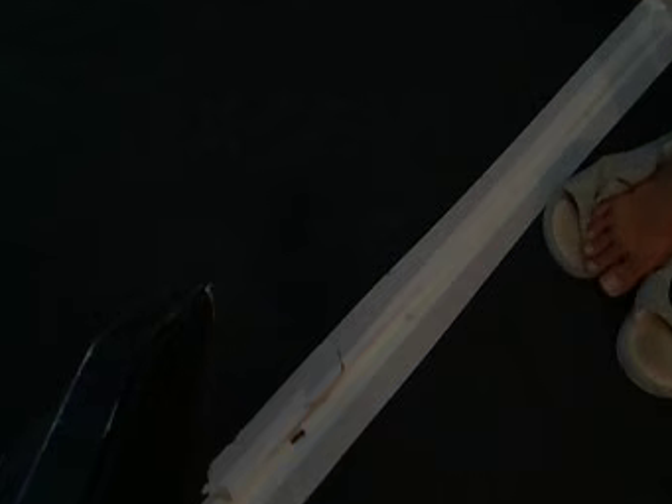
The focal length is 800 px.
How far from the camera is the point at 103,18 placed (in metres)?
0.917

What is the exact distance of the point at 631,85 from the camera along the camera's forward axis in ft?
3.246

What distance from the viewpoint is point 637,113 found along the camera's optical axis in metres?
0.978

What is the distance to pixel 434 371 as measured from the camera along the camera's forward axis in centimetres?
82.5

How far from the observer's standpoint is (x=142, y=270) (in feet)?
2.691

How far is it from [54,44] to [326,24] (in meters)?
0.314

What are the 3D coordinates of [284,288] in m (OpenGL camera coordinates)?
(-0.052, -0.036, -0.834)

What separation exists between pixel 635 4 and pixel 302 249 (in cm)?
58.2

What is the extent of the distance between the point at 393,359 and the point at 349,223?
0.501 ft

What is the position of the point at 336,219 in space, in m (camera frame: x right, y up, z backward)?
(0.001, 0.036, -0.867)

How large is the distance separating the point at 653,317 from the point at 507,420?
197 mm

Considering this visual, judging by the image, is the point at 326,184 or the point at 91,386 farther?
the point at 326,184

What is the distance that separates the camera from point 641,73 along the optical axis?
100.0 centimetres

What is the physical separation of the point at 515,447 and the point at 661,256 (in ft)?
0.839

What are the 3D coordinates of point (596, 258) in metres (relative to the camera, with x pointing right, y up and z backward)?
(0.286, -0.007, -0.870)

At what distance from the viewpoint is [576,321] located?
2.833 feet

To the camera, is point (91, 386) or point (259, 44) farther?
point (259, 44)

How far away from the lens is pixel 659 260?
844 millimetres

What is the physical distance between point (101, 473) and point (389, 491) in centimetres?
73.7

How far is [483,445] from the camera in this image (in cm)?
80.5
